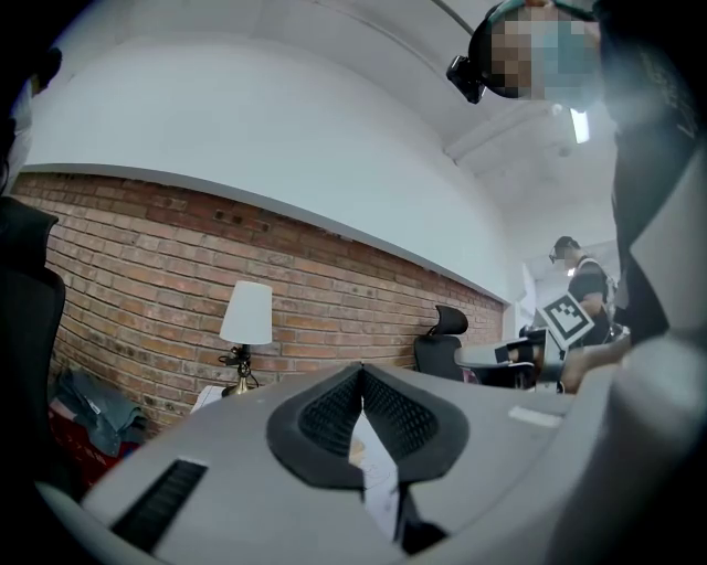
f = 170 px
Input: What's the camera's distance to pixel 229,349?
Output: approximately 50.0 centimetres
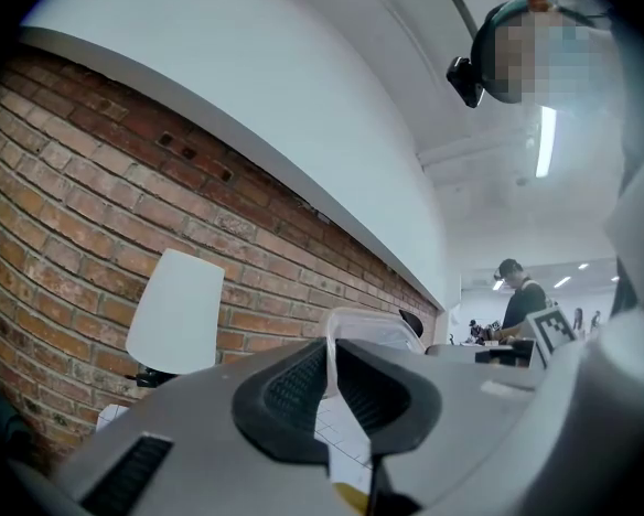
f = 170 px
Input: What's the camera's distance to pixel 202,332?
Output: approximately 22.0 centimetres
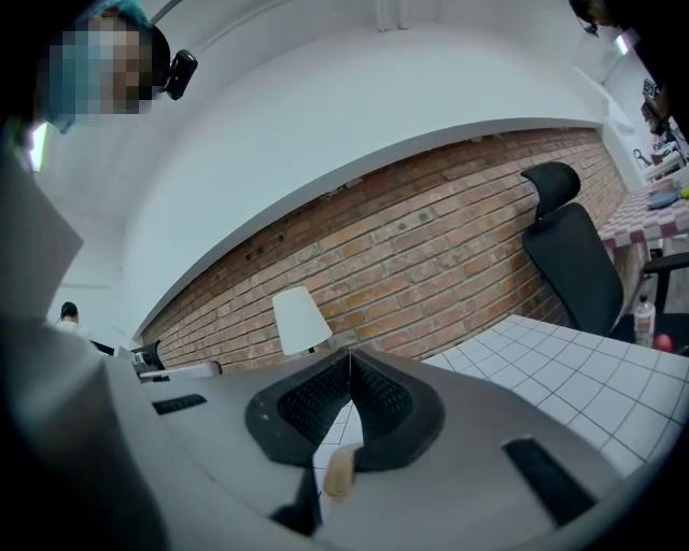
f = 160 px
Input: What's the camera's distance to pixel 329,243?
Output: approximately 60.5 centimetres
